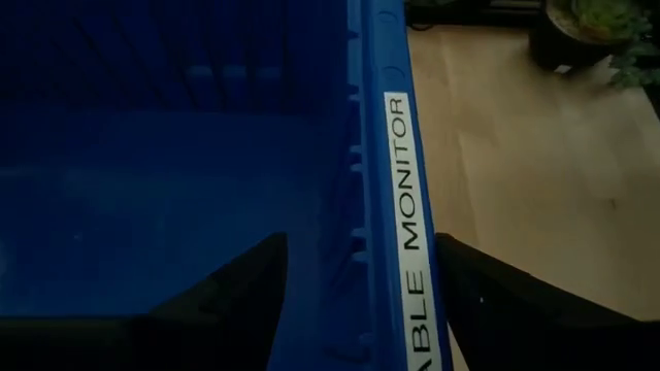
Can you tell how far pixel (462,98) is from the camera in centimeters?
Answer: 40.5cm.
how far is it pixel (446,148) to pixel (550,170)
Use centimeters.
Answer: 11.6cm.
What is the distance between the camera and pixel (446,148) in centimeters?
Answer: 37.2cm.
